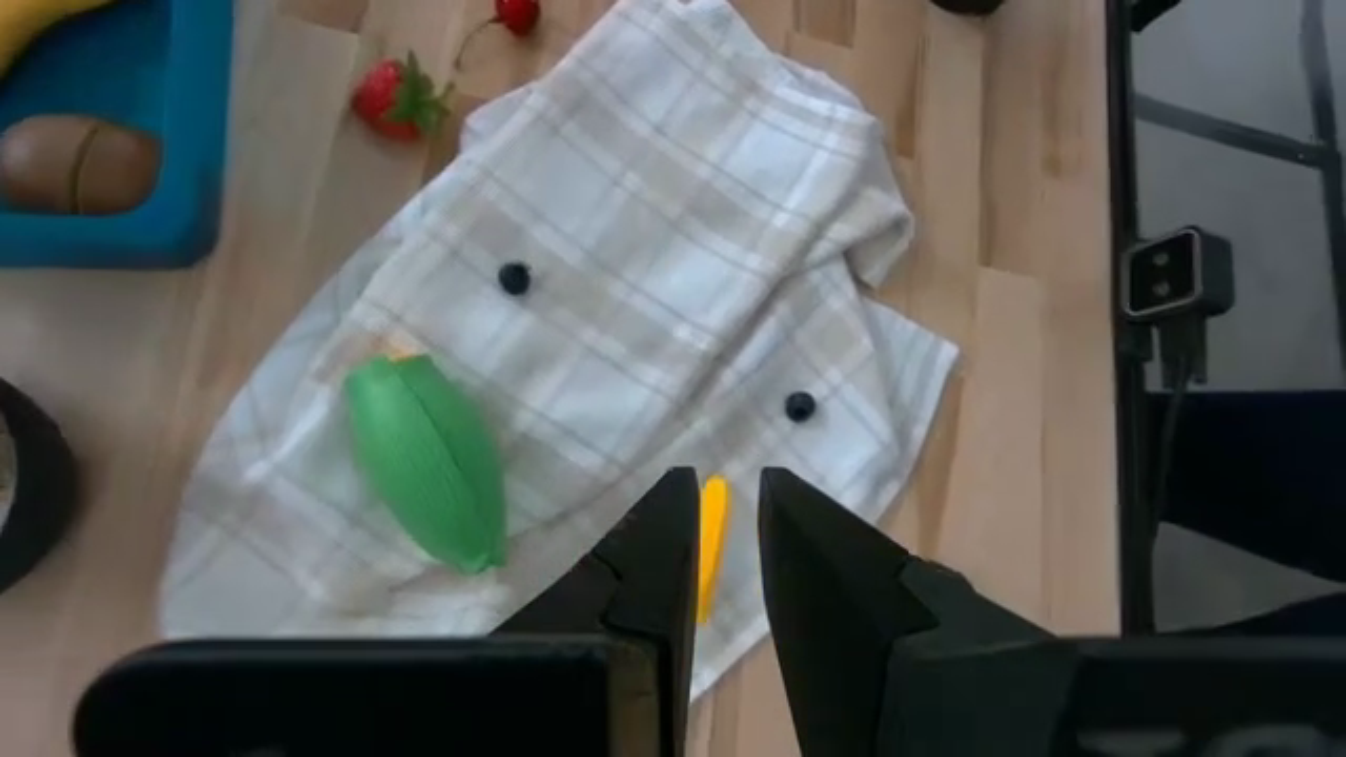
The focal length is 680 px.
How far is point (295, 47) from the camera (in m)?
0.327
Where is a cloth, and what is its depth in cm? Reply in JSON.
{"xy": [676, 175], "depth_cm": 34.3}
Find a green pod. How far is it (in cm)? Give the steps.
Pixel: (427, 455)
Edges: (379, 358), (485, 569)
Span in the image = sqrt((485 - 379)**2 + (569 - 358)**2) = 236 px
Actual span ~ 8.9 cm
Distance = focal length * actual span / span in the image = 680 * 8.9 / 236 = 25.6 cm
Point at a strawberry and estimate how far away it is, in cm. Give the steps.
Pixel: (400, 106)
Edges: (374, 129), (427, 75)
Span in the image = sqrt((427 - 374)**2 + (129 - 75)**2) = 76 px
Actual span ~ 3.6 cm
Distance = focal length * actual span / span in the image = 680 * 3.6 / 76 = 32.2 cm
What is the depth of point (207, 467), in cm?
27.2
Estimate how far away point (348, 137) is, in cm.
32.4
